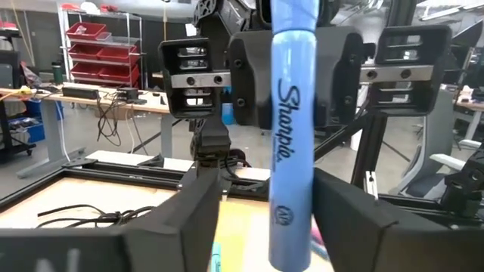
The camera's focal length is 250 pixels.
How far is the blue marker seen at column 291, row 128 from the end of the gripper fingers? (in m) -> ~0.029 meters
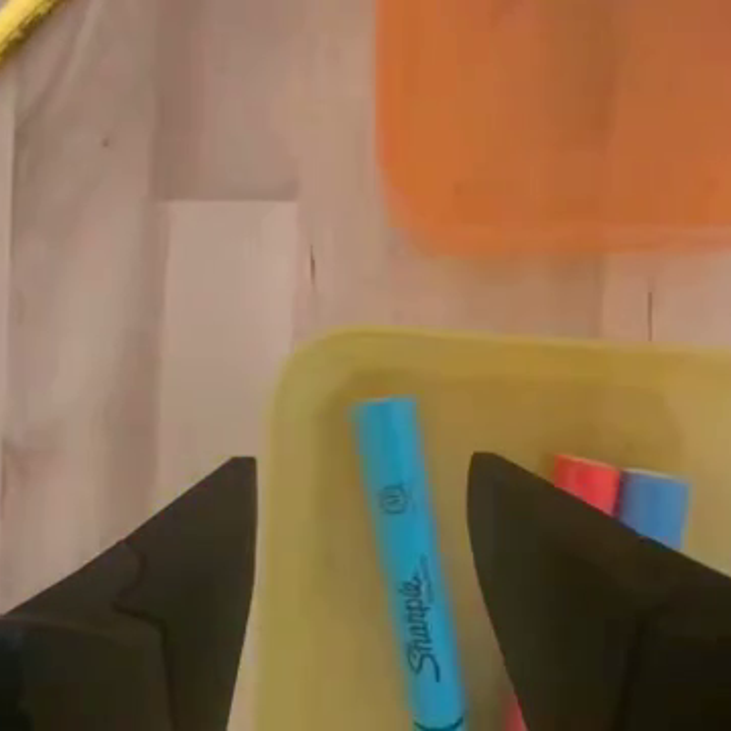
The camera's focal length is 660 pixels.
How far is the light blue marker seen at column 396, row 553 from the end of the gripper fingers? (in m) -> ~0.068 meters
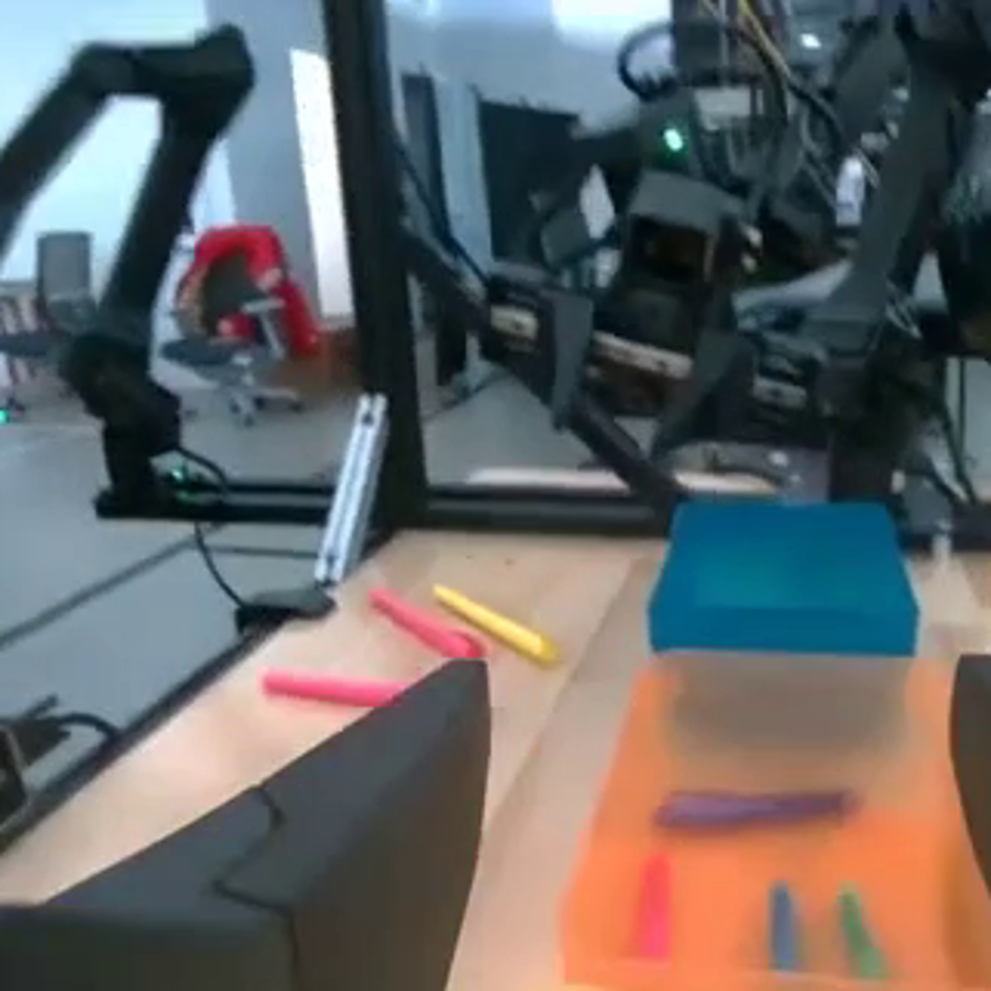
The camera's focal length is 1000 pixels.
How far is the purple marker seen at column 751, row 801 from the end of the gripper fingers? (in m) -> ~0.332 meters
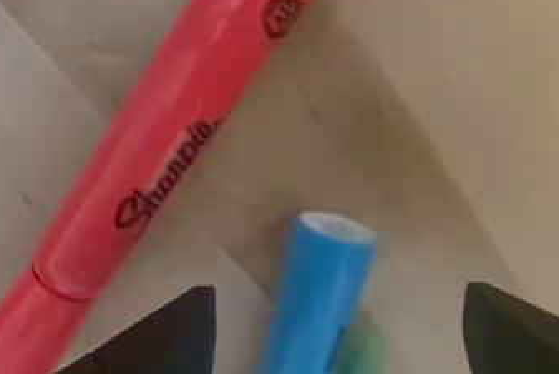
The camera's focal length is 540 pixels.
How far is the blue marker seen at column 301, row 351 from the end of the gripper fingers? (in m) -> ~0.016 meters
